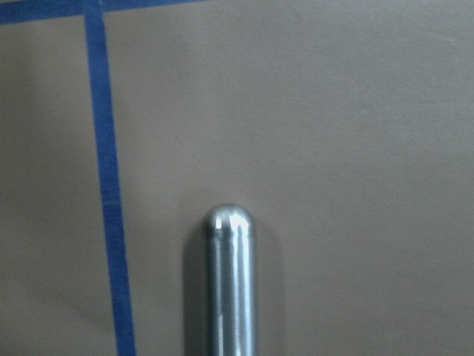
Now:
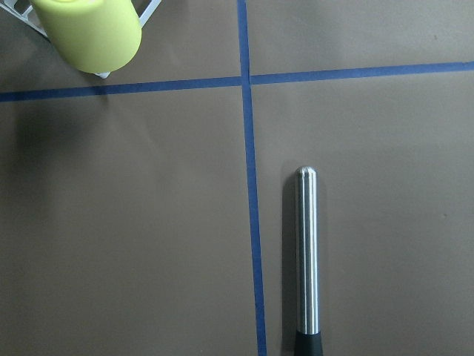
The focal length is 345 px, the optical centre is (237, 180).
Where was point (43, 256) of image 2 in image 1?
out of view
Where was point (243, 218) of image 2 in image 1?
[100, 313]
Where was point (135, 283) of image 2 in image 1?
out of view
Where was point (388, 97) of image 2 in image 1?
[433, 32]
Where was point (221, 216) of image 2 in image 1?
[54, 307]
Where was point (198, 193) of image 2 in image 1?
[6, 259]
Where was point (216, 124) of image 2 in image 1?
[33, 107]
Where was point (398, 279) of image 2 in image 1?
out of view
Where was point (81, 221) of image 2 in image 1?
out of view
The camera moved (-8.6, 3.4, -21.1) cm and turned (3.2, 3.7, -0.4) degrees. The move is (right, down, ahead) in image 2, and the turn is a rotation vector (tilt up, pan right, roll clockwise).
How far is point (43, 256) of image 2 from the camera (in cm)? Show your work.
In image 1: out of view, so can't triangulate
Estimated depth ≈ 37.8 cm
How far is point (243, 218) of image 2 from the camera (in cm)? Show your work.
In image 1: (100, 313)
Lens distortion: small
Corrected for the turn = (100, 313) rotated by (-3.2, -3.7, 0.4) degrees = (69, 339)
Parallax in x = 69 - 243 = -174 px
Pixels from centre = 69 - 237 = -168 px
Depth = (focal length × move right - pixels from centre × move ahead) / parallax = (345 × (-8.6) - (-168) × (-21.1)) / (-174) = (-2967 - 3544.8) / (-174) = -6511.8 / (-174) = 37.4 cm
